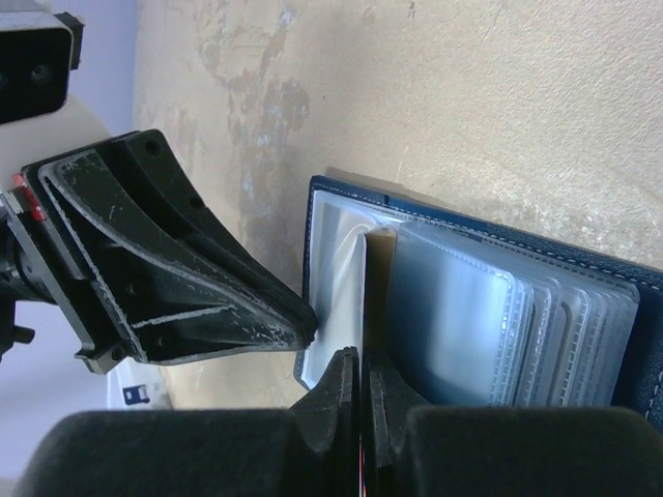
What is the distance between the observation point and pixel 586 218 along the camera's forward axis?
0.340 ft

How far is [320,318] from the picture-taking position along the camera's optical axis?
0.203 m

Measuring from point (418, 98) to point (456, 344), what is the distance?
0.293 feet

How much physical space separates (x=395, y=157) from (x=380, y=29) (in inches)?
2.06

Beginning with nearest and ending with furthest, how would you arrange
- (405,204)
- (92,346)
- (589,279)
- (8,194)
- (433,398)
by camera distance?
(589,279)
(433,398)
(405,204)
(8,194)
(92,346)

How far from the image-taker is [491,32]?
128 millimetres

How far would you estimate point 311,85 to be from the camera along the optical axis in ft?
0.737

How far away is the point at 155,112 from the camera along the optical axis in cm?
57.3

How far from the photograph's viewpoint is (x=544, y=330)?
92mm

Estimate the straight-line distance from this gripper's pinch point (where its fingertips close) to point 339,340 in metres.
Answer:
0.040

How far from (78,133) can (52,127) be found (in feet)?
0.033

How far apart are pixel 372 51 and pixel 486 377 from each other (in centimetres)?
13.6

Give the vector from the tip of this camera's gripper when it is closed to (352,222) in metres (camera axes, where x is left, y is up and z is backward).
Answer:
(0.002, 0.048, -0.030)

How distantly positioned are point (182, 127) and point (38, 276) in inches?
10.32

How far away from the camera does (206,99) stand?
382 mm

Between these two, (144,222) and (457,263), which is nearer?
(457,263)

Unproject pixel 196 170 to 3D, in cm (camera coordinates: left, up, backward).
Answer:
(11.9, 6.9, -40.9)

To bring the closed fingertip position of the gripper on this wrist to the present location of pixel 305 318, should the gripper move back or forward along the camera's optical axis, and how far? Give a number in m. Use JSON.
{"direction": "forward", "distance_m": 0.053}

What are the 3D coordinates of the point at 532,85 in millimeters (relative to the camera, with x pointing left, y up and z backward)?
(-54, 44, -116)

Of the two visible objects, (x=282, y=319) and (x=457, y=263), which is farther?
(x=282, y=319)

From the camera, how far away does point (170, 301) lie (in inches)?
8.43

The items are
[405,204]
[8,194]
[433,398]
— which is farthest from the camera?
[8,194]

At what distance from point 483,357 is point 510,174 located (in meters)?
0.053

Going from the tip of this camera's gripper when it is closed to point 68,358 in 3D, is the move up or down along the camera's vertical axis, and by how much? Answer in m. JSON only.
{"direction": "down", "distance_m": 0.169}

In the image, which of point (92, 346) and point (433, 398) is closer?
point (433, 398)

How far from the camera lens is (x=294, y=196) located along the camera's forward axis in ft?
0.790

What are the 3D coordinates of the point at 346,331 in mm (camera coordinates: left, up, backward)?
(-6, -33, -178)
